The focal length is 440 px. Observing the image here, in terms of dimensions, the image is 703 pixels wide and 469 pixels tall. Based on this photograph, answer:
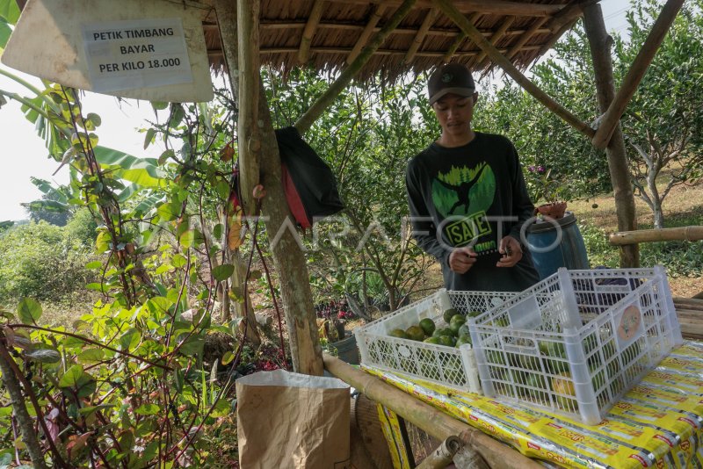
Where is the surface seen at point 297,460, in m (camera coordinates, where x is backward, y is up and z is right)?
(-1.38, -0.71, -0.17)

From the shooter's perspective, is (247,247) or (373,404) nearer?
(373,404)

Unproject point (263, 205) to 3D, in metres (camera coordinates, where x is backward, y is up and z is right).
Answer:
(-1.58, 0.11, -0.32)

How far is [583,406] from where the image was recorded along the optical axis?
3.31 ft

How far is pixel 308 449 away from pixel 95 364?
2.52 ft

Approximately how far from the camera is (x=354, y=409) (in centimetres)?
167

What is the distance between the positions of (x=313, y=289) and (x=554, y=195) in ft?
14.4

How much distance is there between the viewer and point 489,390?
123 centimetres

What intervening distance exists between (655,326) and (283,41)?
223 cm

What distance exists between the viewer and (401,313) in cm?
177

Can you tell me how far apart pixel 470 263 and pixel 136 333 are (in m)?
1.38

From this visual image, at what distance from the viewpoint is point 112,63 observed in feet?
4.27

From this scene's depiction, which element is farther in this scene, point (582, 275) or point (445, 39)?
point (445, 39)

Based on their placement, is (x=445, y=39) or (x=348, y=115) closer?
(x=445, y=39)

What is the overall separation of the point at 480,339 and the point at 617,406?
0.35 meters

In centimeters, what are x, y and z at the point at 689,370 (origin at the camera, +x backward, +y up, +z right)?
(-118, -37, 91)

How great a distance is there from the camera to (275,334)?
5.62m

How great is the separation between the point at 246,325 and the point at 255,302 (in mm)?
7029

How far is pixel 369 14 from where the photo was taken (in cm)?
248

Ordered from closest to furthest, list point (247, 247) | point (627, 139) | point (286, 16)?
point (286, 16)
point (247, 247)
point (627, 139)

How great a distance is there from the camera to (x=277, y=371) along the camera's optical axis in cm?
149

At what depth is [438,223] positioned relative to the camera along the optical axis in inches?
90.8

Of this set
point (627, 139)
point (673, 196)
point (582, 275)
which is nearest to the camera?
point (582, 275)
